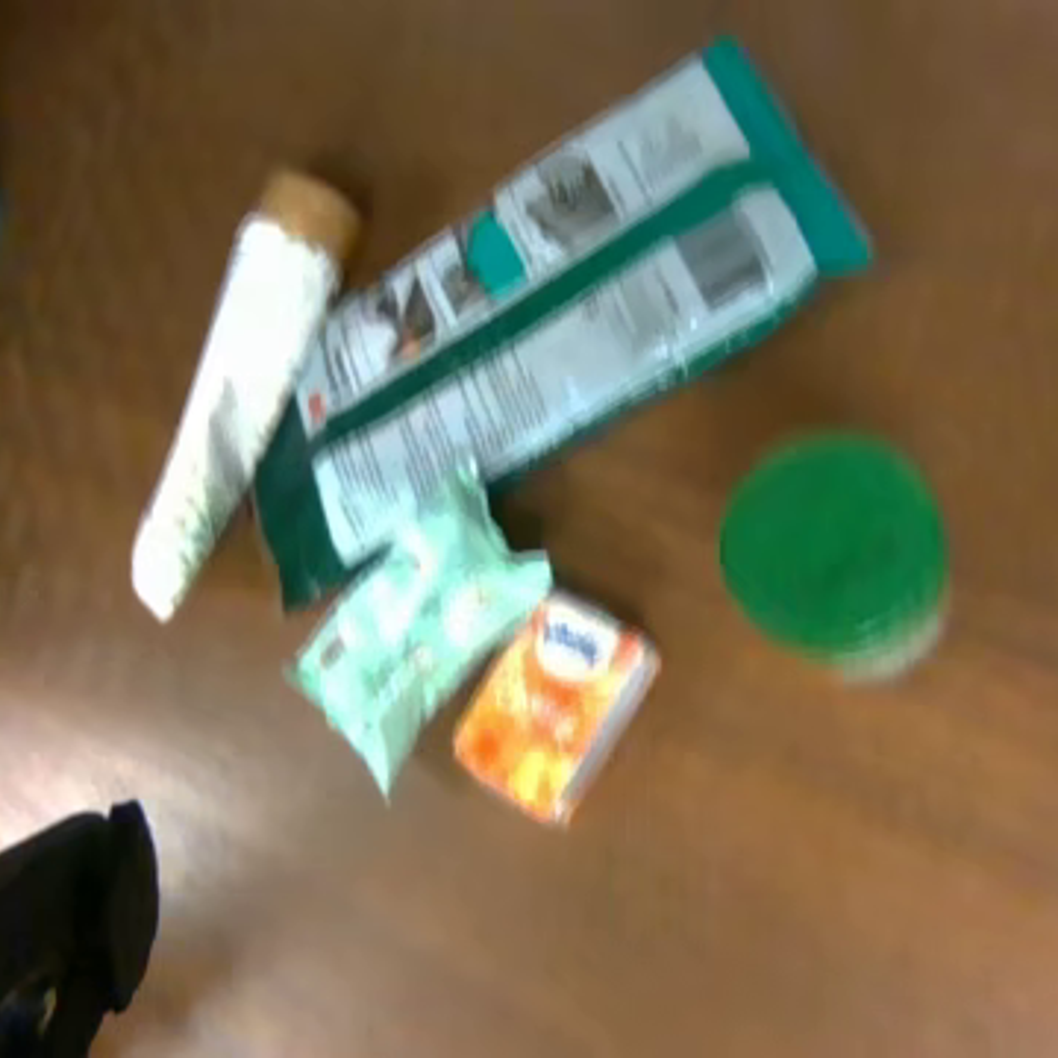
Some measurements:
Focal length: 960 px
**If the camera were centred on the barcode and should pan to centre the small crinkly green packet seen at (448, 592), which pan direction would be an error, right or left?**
right

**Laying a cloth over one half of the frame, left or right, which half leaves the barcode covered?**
right

